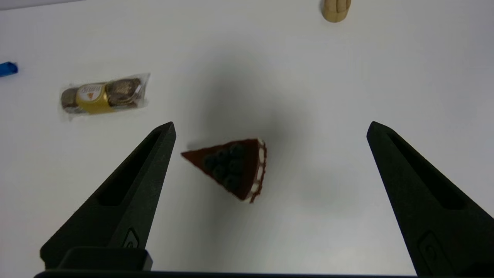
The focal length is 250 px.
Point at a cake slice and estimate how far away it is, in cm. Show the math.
Pixel: (232, 161)
Edges: (215, 180), (246, 139)
Size in pixels = sqrt((246 - 215)^2 + (180 - 139)^2) = 51 px
Physical size: about 5.6 cm
Depth = focal length * physical size / size in pixels = 250 * 5.6 / 51 = 27.5 cm
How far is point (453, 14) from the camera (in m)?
0.32
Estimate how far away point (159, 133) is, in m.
0.12
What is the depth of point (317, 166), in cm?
30.5
